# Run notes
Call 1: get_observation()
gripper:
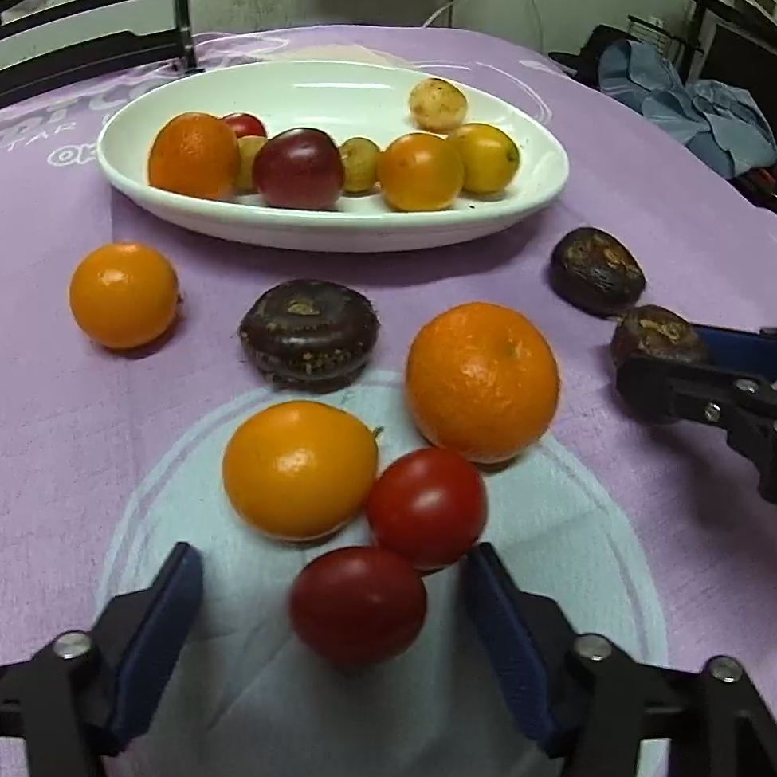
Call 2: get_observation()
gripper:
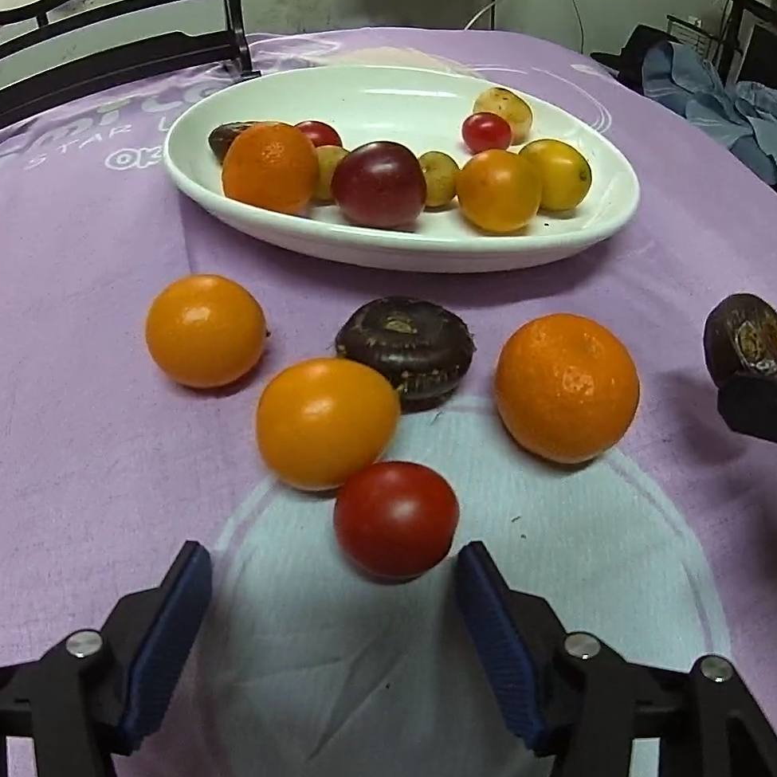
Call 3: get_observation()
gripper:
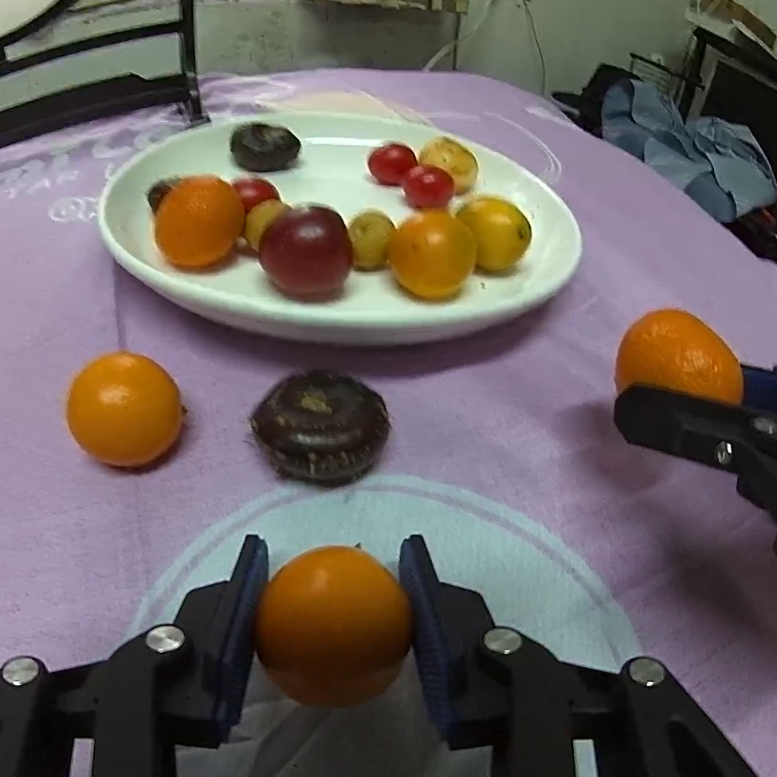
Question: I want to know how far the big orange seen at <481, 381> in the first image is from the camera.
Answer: Looking through the camera, the big orange seen at <481, 381> in the first image is about 11.9 cm away.

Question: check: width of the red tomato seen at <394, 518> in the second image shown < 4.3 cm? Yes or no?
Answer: Yes

